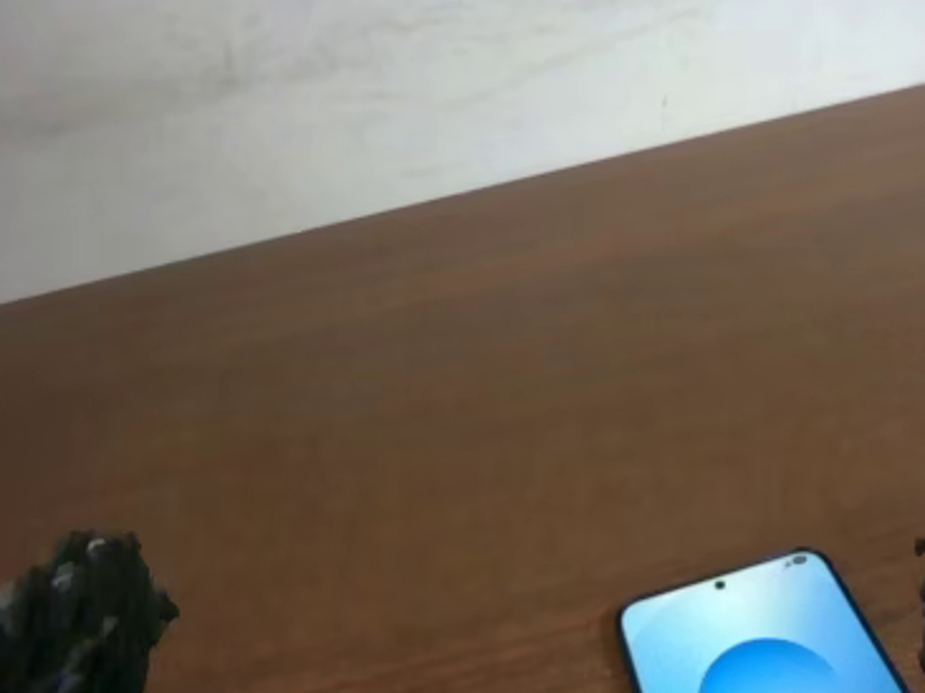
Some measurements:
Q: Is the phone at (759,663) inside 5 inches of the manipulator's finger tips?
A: no
